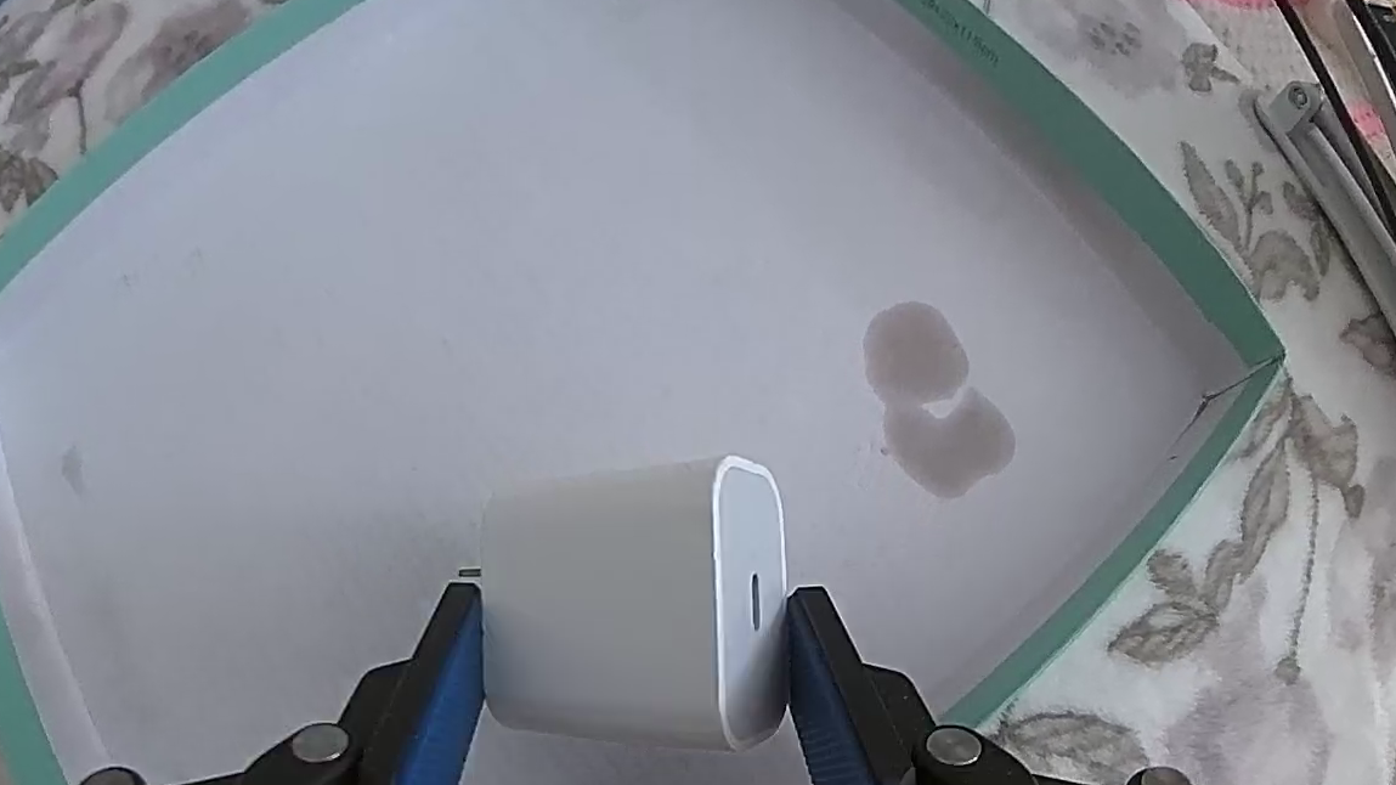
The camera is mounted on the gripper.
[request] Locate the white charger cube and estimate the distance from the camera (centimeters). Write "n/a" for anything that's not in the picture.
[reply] (628, 582), 10.1 centimeters
